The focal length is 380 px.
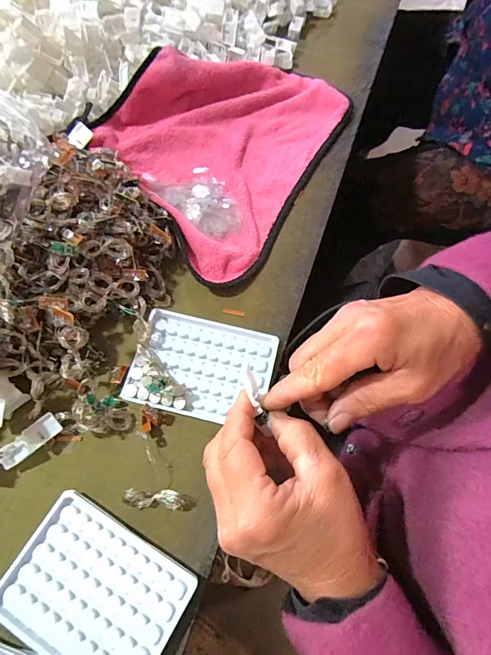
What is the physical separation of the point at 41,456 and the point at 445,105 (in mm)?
856

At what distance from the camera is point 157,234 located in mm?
382

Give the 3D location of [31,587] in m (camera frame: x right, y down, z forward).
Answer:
(-0.161, 0.196, 0.284)

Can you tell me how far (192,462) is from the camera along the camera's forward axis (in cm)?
33.2

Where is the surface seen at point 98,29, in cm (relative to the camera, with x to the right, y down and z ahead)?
(-17.5, -35.3, 46.5)

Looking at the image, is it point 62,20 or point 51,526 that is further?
point 62,20

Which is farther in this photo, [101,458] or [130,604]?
[101,458]

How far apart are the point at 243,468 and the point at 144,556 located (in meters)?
0.15

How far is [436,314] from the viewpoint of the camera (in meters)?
0.23

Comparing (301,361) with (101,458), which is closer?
(301,361)

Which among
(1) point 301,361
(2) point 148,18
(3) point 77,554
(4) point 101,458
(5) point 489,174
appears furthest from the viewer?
(5) point 489,174

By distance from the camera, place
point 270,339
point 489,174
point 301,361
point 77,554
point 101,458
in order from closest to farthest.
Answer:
point 301,361
point 77,554
point 101,458
point 270,339
point 489,174

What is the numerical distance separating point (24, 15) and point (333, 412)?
0.52 metres

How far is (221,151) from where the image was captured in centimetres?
47.2

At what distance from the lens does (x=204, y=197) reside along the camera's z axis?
0.44m

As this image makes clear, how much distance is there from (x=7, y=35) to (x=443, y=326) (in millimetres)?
529

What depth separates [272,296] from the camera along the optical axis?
40.0cm

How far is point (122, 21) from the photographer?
478 mm

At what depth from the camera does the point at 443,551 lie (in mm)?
228

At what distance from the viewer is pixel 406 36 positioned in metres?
0.91

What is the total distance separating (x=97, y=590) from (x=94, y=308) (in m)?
0.23

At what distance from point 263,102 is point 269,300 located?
28.7 cm

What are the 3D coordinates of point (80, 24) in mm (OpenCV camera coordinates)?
(-190, -346, 448)
